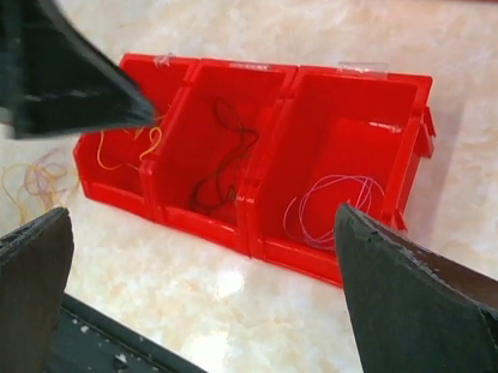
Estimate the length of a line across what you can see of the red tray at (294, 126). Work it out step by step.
Real span ≈ 17.9 cm
Edges: (245, 253), (260, 65)
Apparent span = √((260 − 245)² + (253 − 65)²) = 189 px
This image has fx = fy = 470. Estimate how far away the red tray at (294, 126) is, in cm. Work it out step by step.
Depth = focal length × real span / apparent span = 470 × 17.9 / 189 = 44.5 cm
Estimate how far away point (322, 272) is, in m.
0.388
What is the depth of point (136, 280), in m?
0.521
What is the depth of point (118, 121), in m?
0.290
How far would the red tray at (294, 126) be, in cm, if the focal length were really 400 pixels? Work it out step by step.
Depth = focal length × real span / apparent span = 400 × 17.9 / 189 = 37.9 cm
